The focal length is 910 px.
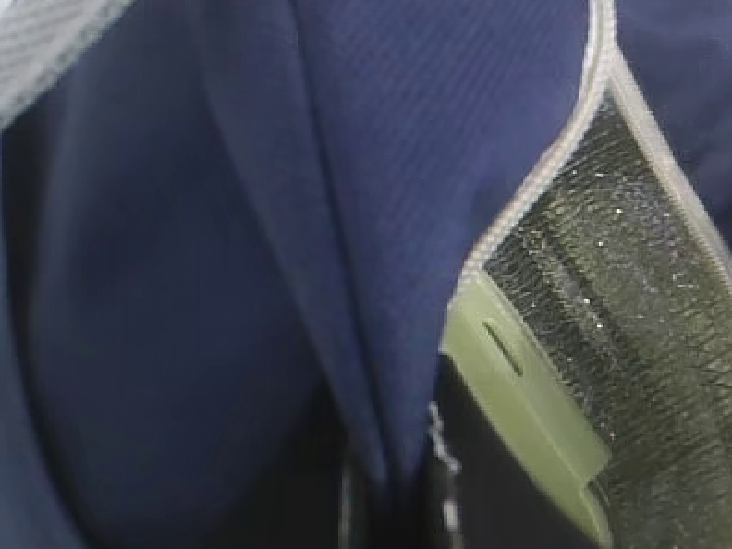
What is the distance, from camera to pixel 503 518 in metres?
0.081

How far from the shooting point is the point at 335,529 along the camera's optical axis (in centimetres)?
8.0

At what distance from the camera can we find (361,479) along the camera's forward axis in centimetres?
8.8

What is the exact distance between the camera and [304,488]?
8.6cm

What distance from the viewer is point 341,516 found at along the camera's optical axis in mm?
82

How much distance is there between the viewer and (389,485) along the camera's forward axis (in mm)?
91

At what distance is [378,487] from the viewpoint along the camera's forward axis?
0.091 m

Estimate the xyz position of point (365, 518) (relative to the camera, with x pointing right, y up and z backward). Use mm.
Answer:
(0, -22, -84)

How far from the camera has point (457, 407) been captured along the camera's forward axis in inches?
3.99

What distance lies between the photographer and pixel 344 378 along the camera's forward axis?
0.092 meters
